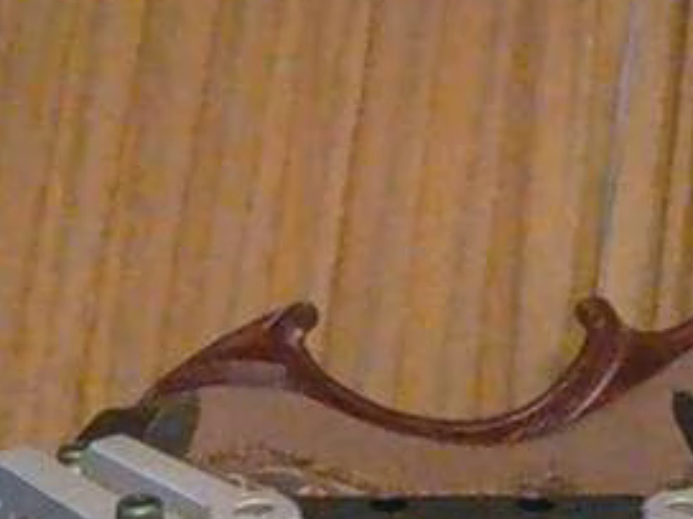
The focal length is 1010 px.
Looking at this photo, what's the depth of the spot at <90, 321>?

2.41 m.

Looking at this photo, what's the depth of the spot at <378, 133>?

2.40 m.

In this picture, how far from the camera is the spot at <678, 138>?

2.42 m.

